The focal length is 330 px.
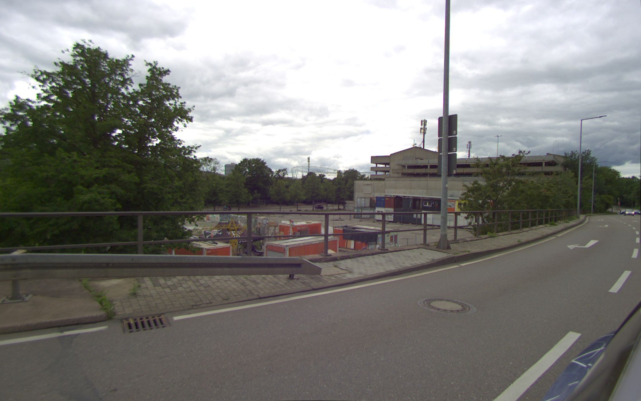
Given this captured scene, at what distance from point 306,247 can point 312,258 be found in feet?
3.52

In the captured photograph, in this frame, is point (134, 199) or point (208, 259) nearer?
point (134, 199)

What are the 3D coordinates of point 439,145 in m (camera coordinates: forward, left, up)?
(9.99, -3.72, 1.49)

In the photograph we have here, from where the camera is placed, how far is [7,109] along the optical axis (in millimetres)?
12998

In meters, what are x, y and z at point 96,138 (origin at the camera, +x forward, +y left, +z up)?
(15.72, 10.41, 2.65)

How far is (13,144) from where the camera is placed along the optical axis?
45.3ft

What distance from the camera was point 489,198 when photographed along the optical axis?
83.0 ft

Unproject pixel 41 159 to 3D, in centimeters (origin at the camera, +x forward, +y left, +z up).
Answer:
(1315, 1090, 141)

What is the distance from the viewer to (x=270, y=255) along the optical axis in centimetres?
2451

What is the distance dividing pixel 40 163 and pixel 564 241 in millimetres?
21779

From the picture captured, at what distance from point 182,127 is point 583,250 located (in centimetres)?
1840

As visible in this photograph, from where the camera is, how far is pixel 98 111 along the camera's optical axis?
14.7 m

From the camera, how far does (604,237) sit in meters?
15.8

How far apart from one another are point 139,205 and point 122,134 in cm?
343

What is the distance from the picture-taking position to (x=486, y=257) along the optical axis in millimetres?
9792

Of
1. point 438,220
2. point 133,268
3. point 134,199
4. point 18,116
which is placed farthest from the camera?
point 438,220

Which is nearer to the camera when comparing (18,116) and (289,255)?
(18,116)

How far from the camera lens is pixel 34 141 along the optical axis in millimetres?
14491

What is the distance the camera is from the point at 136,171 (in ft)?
58.4

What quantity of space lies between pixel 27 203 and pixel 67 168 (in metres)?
3.50

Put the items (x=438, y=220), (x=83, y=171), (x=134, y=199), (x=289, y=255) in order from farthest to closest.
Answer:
(x=438, y=220) > (x=289, y=255) > (x=134, y=199) > (x=83, y=171)

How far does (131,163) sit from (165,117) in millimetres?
3542

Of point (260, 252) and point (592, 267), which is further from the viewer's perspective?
point (260, 252)
